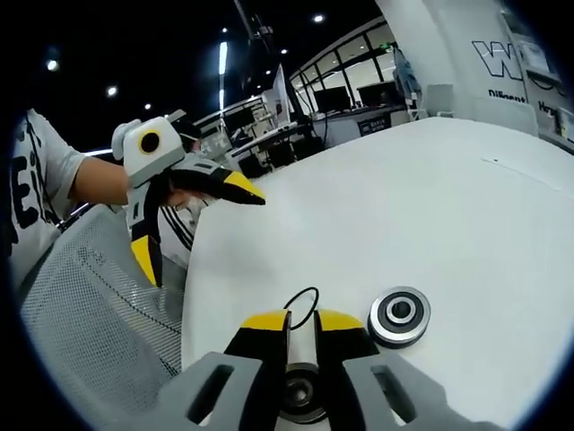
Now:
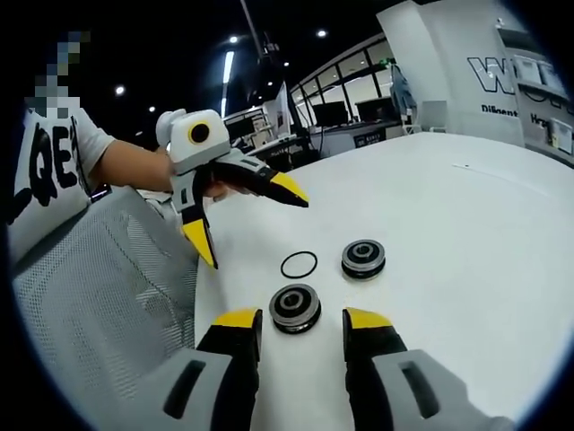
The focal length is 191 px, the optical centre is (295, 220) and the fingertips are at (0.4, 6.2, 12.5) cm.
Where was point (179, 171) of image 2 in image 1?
[135, 184]
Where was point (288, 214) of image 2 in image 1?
[284, 214]
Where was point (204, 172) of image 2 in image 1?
[161, 182]
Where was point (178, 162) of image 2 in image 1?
[132, 175]
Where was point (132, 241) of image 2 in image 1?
[110, 265]
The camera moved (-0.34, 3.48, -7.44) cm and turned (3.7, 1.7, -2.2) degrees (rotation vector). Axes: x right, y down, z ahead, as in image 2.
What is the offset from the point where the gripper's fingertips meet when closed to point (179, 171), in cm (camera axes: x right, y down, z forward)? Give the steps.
Match in image 1: (135, 184)
Lens distortion: too large to triangulate
Depth by eye: about 19.0 cm
Right of the camera: about -13.6 cm
Down from the camera: about -5.7 cm
Offset = (right, down, depth) - fingertips = (-13.6, -5.7, 19.0) - (0.4, 6.2, 12.5) = (-14.0, -11.9, 6.5) cm
Between the fingers? no
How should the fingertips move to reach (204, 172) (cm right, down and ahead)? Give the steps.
Match in image 1: (161, 182)
Lens distortion: too large to triangulate
Depth by eye: about 21.6 cm
Right of the camera: about -11.5 cm
Down from the camera: about -6.0 cm
Offset = (right, down, depth) - fingertips = (-11.5, -6.0, 21.6) - (0.4, 6.2, 12.5) = (-11.9, -12.2, 9.1) cm
Between the fingers? no
